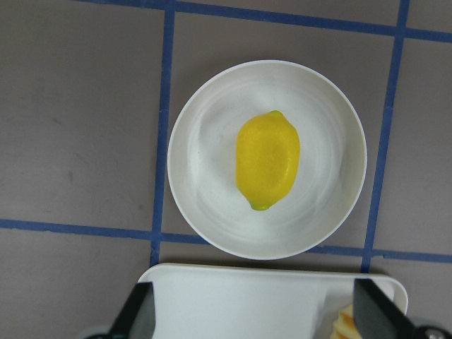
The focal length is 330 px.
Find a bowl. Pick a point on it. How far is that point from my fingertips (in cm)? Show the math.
Where the fingertips would meet: at (251, 287), depth ≈ 16.0 cm
Bowl: at (248, 90), depth ≈ 33.2 cm
Ahead = object depth - fingertip depth = 33.2 - 16.0 = 17.2 cm
Right of the fingertips ≈ 1.0 cm
Down from the fingertips ≈ -13.8 cm
Total distance = √(ahead² + right² + down²) = √(17.2² + 1.0² + (-13.8)²) = 22.1 cm
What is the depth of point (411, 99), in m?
0.345
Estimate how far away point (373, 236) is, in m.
0.368
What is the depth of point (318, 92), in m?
0.326
